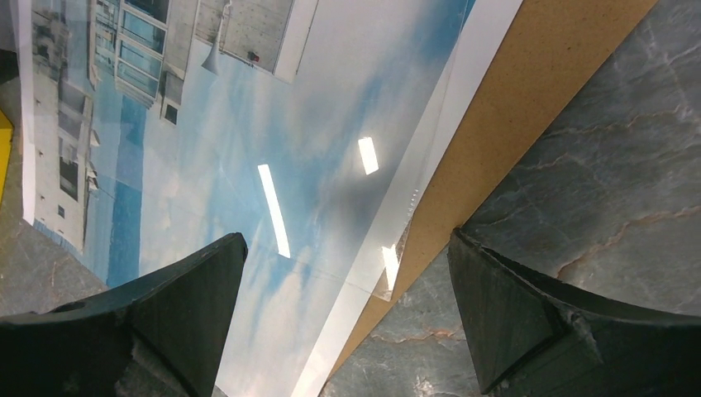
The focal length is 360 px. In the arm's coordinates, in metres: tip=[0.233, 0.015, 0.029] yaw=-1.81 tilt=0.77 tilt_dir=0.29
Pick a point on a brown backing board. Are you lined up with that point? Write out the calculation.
Brown backing board: pixel (565, 33)
Spot straight below the gripper: (363, 226)
Error right in the image ≈ 0.072 m
Error up in the image ≈ 0.077 m
Image right, in the arm's axes = (cos(yaw), sin(yaw)) = (cos(-1.81), sin(-1.81)) = (-0.237, -0.972)
Image up, in the arm's axes = (-sin(yaw), cos(yaw)) = (0.972, -0.237)
Move = error right · image right + error up · image up = 0.072 · (-0.237, -0.972) + 0.077 · (0.972, -0.237) = (0.058, -0.088) m
Goal = tip + move = (0.233, 0.015) + (0.058, -0.088) = (0.291, -0.073) m
Distance to move = √(0.058² + (-0.088)²) = 0.105 m
Lined up (within 0.02 m)? 0.105 ≥ 0.02, so no
